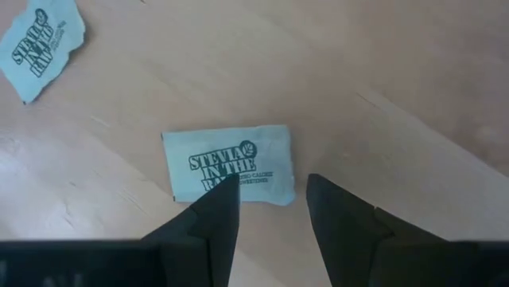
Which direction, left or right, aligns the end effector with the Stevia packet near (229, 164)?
Pretty sure it's left.
